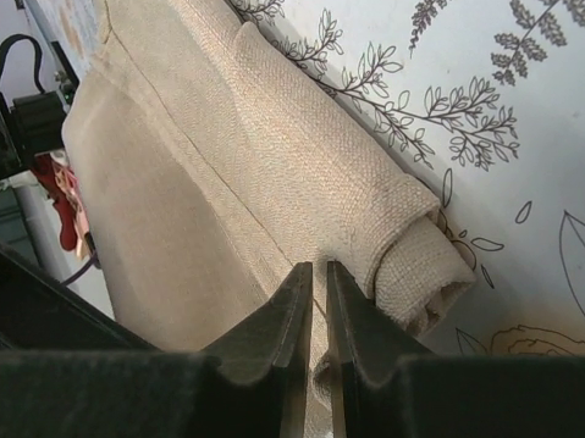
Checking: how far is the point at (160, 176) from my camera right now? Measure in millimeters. approx. 252 millimeters
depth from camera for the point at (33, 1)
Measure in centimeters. approx. 61.3 centimeters
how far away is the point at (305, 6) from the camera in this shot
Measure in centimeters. approx. 12.6 centimeters
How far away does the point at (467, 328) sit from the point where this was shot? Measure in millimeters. approx. 113 millimeters
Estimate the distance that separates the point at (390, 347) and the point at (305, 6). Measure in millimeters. approx. 91 millimeters
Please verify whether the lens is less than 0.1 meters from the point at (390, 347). yes
